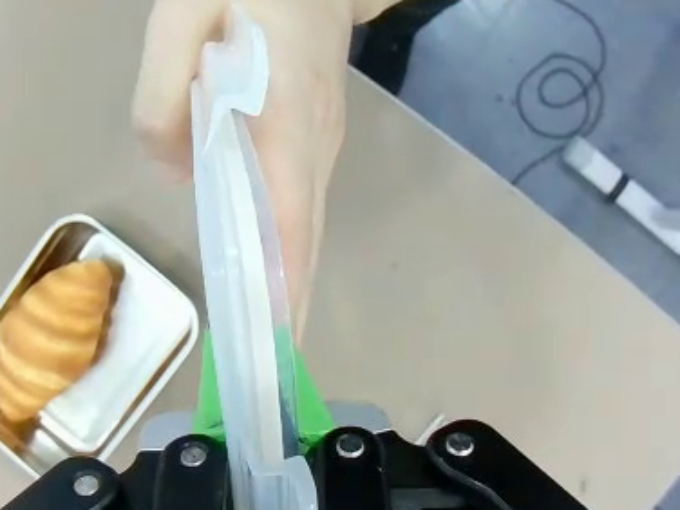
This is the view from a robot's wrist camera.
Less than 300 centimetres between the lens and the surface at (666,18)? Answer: Yep.
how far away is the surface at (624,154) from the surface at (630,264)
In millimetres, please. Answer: It comes to 258 millimetres.
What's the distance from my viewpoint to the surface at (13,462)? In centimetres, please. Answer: Approximately 48.4 centimetres.
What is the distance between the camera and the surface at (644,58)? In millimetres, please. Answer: I'd estimate 1439 millimetres.
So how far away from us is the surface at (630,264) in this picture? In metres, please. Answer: Maybe 1.449 metres.
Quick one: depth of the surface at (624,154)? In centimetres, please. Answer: I'd estimate 144.6 centimetres.
